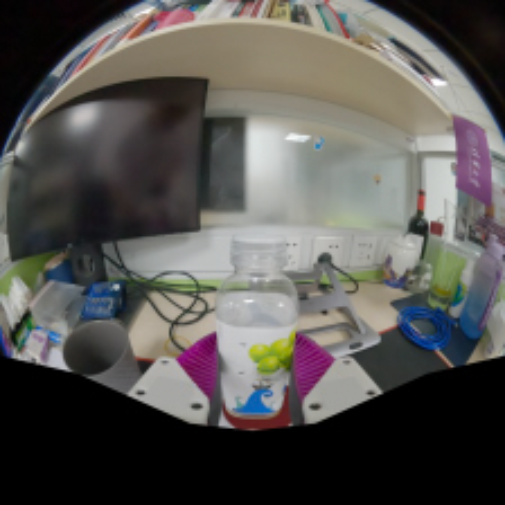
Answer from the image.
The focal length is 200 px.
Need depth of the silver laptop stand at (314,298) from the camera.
332 mm
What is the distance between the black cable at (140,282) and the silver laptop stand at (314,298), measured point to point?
373 mm
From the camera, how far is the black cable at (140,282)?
396 mm
